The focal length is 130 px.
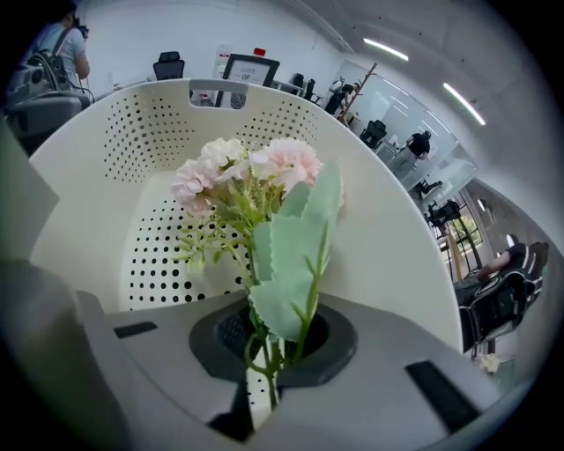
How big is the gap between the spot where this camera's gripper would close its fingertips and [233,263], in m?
0.061

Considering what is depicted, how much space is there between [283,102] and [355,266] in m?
0.209

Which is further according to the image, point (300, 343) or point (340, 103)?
point (340, 103)

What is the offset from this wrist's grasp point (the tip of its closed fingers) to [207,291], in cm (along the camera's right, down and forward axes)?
(-7.1, 2.2, 1.8)

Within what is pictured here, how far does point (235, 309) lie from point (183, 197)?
98 millimetres

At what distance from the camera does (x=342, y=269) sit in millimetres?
111

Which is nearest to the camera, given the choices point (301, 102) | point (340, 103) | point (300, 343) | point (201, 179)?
point (300, 343)

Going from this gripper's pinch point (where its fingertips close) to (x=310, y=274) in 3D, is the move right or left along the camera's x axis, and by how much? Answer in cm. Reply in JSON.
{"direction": "right", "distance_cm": 2.3}

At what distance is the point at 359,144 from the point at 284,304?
13.1 cm

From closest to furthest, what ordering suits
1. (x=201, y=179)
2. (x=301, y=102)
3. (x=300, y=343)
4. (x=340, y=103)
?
(x=300, y=343) → (x=201, y=179) → (x=301, y=102) → (x=340, y=103)

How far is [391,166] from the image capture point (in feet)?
8.078

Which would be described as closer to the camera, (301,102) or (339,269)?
(339,269)

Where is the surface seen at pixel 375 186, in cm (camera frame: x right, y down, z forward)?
(7.1, -2.6, 8.4)

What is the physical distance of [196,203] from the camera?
10.2 centimetres

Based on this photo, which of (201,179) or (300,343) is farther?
(201,179)

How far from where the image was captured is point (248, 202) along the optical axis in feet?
0.291

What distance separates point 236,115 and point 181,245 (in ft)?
0.586

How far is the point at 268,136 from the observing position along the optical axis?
0.589 feet

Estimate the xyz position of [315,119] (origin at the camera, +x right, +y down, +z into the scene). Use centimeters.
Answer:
(4.5, -12.7, 13.8)

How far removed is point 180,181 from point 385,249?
0.171m

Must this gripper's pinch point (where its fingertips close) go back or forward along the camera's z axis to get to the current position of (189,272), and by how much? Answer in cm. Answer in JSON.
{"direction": "forward", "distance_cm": 2.2}

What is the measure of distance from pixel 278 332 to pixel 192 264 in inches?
4.76

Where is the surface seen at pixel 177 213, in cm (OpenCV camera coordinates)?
(-13.8, -1.2, 15.6)

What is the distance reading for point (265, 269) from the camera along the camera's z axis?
0.208 feet

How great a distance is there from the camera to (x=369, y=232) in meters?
0.089

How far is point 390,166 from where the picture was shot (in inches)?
97.84

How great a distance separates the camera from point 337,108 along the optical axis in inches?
115.58
